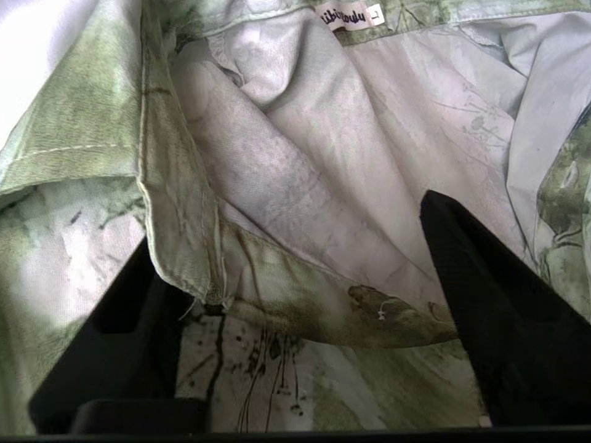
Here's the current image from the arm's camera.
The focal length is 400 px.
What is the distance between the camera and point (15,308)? 10.1 centimeters
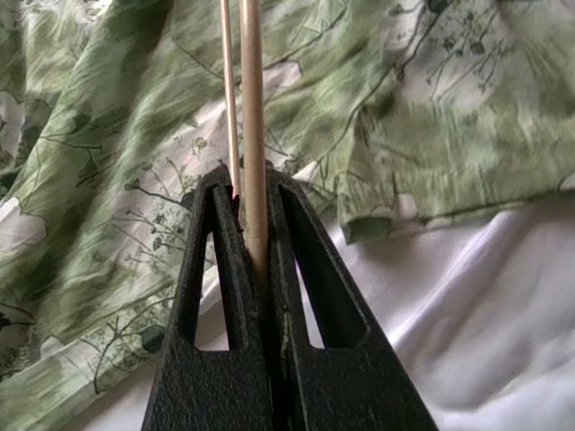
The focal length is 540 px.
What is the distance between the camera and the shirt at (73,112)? 35.4 centimeters
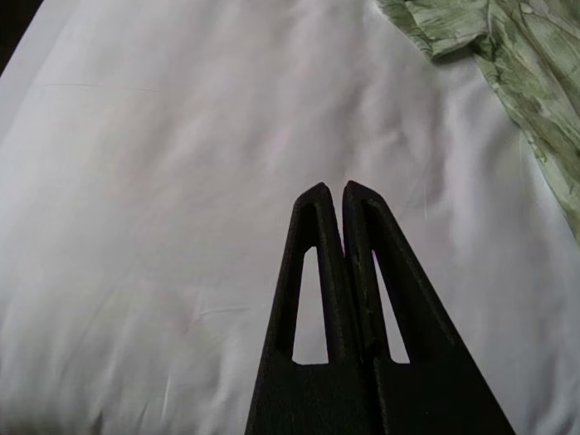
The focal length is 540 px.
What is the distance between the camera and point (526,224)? 34.8 centimeters
